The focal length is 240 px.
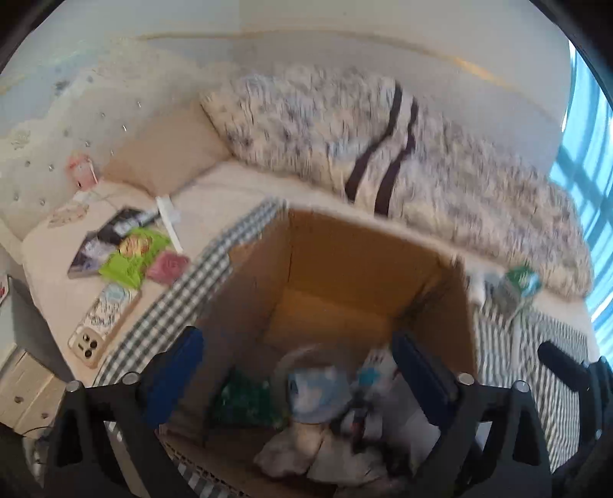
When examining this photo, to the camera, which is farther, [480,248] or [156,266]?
[480,248]

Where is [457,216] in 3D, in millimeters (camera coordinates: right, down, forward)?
(398, -115, 483)

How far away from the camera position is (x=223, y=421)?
0.673 ft

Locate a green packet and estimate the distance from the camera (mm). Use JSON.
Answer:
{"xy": [134, 257], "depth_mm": 351}

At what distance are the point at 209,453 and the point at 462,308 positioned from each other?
31.0 centimetres

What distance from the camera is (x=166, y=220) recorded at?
1.429ft

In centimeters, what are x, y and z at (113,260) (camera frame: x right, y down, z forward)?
(-33.5, -0.4, 33.6)

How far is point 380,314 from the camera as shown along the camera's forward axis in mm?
334

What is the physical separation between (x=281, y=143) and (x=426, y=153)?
0.52 metres

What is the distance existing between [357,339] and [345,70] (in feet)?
3.12

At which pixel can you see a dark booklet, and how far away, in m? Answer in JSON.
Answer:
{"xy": [115, 226], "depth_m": 0.388}

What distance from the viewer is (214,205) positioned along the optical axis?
1.738 feet

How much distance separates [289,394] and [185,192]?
0.56 meters

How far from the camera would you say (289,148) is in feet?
2.02

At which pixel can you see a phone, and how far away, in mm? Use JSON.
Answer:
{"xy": [104, 326], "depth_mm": 267}

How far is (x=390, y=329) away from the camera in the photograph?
32.2 cm

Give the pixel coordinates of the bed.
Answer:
(58, 307)

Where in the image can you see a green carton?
(517, 287)

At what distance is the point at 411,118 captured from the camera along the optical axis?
2.263ft

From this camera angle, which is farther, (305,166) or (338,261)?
(305,166)

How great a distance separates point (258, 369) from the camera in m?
0.27

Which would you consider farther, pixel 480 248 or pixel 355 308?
pixel 480 248

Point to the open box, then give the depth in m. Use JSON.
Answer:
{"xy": [345, 268], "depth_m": 0.302}
